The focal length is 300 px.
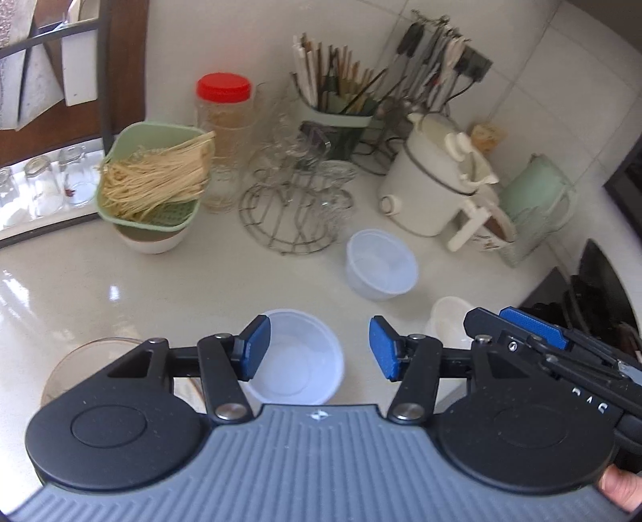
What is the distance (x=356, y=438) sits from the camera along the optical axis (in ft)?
0.17

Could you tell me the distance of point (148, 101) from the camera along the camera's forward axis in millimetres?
402

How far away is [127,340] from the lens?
0.26m

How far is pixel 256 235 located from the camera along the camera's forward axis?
452 mm

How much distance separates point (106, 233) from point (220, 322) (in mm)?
222

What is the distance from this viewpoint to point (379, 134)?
727mm

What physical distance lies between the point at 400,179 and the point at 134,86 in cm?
48.0

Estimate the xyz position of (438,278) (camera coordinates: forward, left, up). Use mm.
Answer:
(532, -216, -47)

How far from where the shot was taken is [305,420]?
58mm

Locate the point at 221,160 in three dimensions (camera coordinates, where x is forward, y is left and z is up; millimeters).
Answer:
(402, 143, 131)

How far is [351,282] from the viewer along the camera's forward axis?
444 mm

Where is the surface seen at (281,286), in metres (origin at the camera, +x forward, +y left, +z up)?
(0.413, 0.056, -0.047)

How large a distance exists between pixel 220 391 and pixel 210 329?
0.30m

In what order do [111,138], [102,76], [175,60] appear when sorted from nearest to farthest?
[102,76] < [111,138] < [175,60]

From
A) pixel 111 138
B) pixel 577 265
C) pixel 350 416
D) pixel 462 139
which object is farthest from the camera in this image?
pixel 577 265

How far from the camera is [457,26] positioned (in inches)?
21.08

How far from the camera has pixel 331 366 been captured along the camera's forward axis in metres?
0.34

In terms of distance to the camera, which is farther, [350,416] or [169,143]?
[169,143]

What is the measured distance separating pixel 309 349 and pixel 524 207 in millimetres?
661

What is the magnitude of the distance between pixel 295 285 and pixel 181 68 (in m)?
0.40

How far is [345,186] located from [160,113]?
386 mm

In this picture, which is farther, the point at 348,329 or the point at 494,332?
the point at 348,329

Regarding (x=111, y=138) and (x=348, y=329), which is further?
(x=348, y=329)
